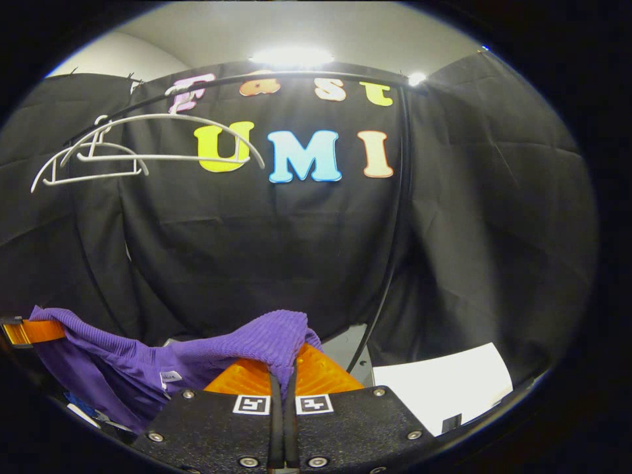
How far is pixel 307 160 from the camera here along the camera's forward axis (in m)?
0.99

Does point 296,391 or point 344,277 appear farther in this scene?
point 344,277

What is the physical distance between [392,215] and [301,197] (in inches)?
20.40

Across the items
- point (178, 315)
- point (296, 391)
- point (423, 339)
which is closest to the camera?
point (296, 391)

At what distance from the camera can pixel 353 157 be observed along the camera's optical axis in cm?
102.6

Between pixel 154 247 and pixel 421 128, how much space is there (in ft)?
5.57

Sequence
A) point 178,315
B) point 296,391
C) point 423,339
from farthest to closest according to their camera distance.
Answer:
point 178,315 → point 423,339 → point 296,391

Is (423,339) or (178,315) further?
(178,315)

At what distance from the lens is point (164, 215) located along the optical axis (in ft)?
2.99

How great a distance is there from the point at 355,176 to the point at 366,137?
255 mm

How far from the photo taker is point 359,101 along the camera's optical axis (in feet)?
3.11

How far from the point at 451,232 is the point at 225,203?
1085mm

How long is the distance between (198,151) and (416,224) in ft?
3.92

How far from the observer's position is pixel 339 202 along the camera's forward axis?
3.519 ft

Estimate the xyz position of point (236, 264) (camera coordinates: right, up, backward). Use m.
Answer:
(-0.421, -0.165, -1.052)

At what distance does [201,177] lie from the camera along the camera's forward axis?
0.91 metres

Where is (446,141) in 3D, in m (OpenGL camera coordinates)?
(0.674, 0.533, -0.808)

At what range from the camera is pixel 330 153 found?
1002 millimetres

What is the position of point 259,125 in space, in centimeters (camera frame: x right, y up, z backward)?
(-26.5, 64.8, -90.8)

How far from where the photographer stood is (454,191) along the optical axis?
2.642ft

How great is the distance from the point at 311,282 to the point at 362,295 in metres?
0.35

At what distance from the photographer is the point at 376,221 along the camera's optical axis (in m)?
1.13

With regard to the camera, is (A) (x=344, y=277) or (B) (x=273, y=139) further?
(A) (x=344, y=277)
